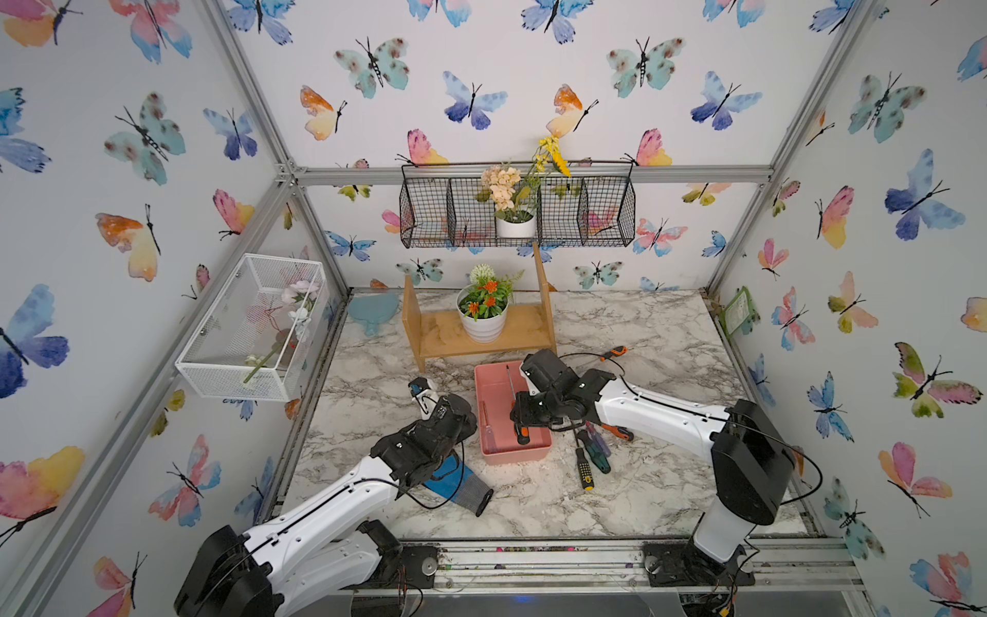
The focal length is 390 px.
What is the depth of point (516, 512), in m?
0.822
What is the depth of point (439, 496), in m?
0.838
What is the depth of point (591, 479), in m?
0.848
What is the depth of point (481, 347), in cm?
100.0
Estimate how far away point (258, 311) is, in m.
0.789
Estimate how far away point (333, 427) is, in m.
0.946
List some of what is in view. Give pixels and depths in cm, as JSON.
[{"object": "black yellow screwdriver", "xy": [587, 474], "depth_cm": 84.7}, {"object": "green black screwdriver", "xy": [595, 455], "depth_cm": 87.0}, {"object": "white handled screwdriver", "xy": [489, 443], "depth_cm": 90.6}, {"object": "wooden desktop shelf", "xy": [528, 327], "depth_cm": 104.9}, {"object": "white pot orange flowers", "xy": [482, 304], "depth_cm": 90.1}, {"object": "artificial white flower stem", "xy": [300, 291], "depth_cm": 76.9}]
